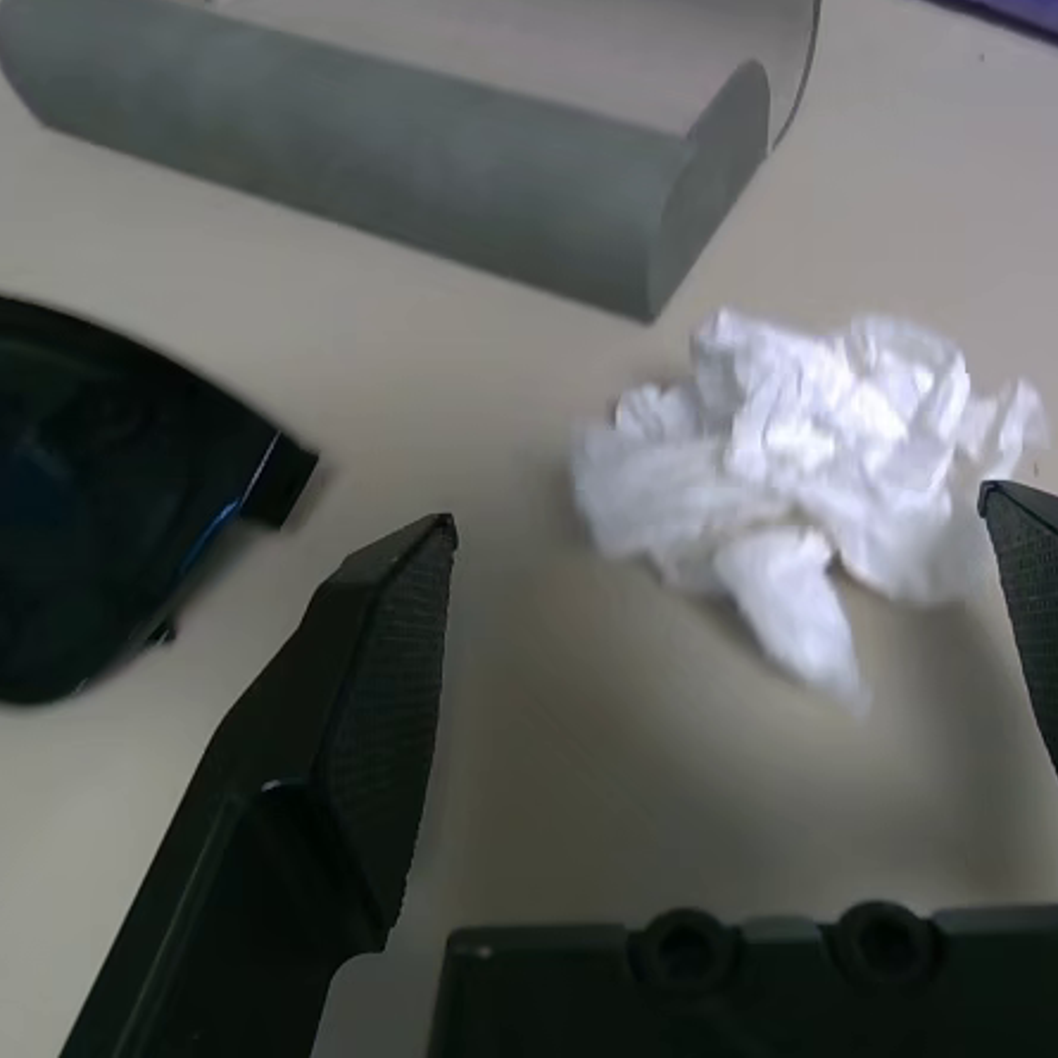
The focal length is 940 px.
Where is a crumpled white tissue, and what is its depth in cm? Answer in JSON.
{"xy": [816, 481], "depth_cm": 13.4}
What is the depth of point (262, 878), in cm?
7.8
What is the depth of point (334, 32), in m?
0.236
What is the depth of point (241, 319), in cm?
17.6
